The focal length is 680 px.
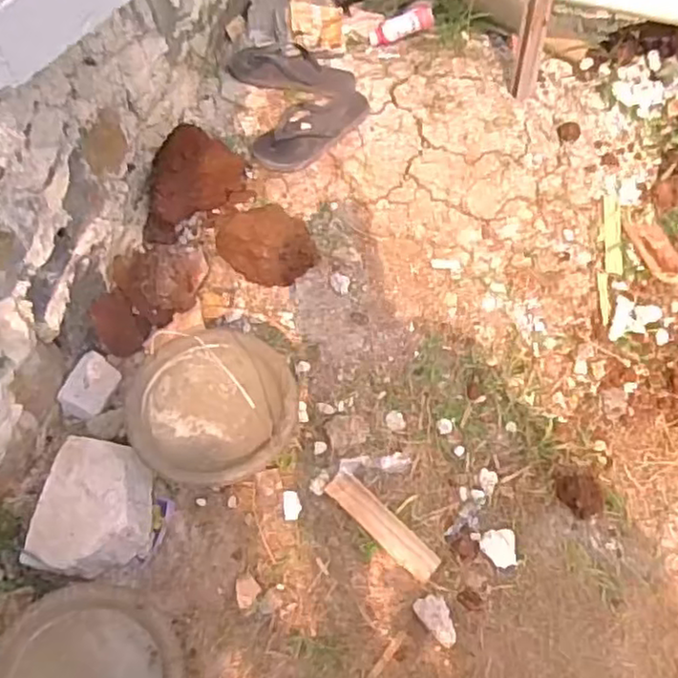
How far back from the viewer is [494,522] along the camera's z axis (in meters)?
1.118

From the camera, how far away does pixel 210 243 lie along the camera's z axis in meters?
1.333

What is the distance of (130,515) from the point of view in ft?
3.456

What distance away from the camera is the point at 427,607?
1.046 metres

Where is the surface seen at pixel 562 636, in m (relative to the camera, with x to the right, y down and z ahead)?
(0.339, 0.450, 1.022)

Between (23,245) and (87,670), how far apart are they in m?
0.596

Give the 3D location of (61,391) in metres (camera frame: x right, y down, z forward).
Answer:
(-0.477, 0.089, 1.161)

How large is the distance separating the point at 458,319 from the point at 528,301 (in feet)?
0.463

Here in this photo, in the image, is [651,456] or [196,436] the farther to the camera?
[651,456]

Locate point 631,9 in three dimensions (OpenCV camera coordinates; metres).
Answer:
(0.664, -0.748, 1.532)

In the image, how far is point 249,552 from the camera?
1098mm

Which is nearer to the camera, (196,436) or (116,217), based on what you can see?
(196,436)

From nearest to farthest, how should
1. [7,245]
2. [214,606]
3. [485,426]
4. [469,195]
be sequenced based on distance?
[7,245] → [214,606] → [485,426] → [469,195]

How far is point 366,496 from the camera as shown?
112.9cm

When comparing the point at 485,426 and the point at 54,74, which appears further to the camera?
the point at 485,426

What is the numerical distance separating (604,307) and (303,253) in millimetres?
579

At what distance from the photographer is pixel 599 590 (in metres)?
1.047

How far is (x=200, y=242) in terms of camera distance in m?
1.327

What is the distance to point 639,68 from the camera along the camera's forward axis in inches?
59.30

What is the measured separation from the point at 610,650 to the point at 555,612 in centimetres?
9.0

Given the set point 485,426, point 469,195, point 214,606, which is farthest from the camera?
point 469,195

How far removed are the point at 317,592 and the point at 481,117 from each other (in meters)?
0.996

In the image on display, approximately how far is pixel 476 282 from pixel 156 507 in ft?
2.336
